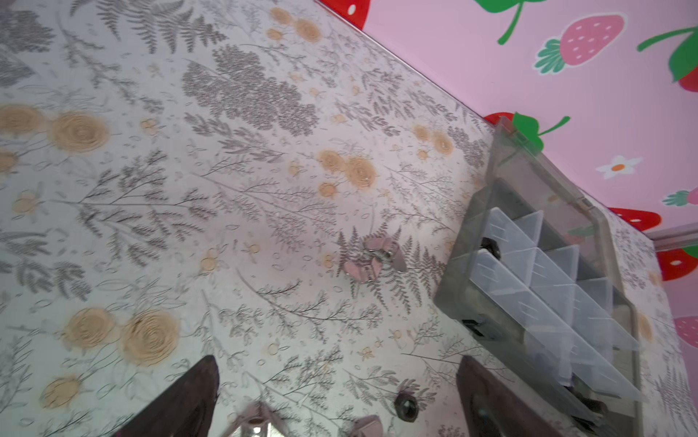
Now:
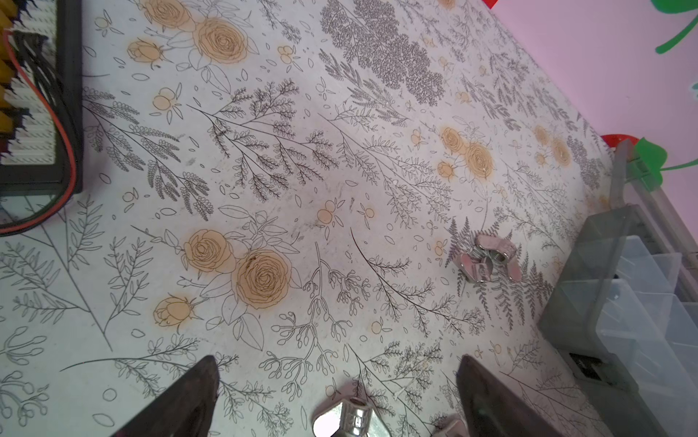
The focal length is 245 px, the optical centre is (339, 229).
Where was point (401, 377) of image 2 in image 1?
[303, 386]
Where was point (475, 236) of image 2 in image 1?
[363, 241]
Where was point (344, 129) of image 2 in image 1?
[219, 180]
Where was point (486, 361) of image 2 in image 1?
[388, 348]
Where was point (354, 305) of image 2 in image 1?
[248, 335]
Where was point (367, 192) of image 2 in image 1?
[249, 230]
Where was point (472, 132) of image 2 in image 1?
[351, 148]
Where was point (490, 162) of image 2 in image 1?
[372, 171]
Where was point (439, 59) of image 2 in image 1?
[310, 91]
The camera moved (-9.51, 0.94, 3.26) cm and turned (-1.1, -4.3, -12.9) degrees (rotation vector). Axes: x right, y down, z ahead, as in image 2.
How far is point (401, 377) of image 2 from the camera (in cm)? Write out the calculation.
Match in image 1: (303, 386)
Lens distortion: small, but non-square pixels can throw off triangulation
Estimated depth ≈ 19.8 cm
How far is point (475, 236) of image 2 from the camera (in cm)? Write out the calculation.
Match in image 1: (363, 241)
Lens distortion: small
Corrected for the turn = (363, 241) rotated by (1.1, 4.3, 12.9) degrees = (379, 244)
Parallax in x = 379 − 475 = -96 px
Pixels from centre = 379 − 339 = 40 px
Depth = (focal length × move right − pixels from centre × move ahead) ÷ parallax = (245 × (-9.51) − 40 × 3.26) ÷ (-96) = (-2329.95 − 130.4) ÷ (-96) = -2460.35 ÷ (-96) = 25.6 cm
